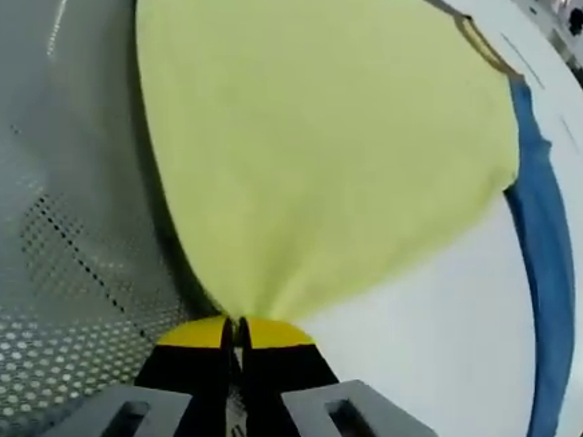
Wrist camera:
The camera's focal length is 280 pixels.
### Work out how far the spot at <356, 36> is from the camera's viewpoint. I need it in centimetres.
20.4 cm.

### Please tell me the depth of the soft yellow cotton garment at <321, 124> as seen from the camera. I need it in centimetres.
16.7 cm.

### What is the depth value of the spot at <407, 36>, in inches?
8.7 in.

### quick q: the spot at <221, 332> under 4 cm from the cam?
Nope.

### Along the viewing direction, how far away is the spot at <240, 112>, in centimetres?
16.1 cm.

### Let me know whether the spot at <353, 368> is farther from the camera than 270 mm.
Nope.

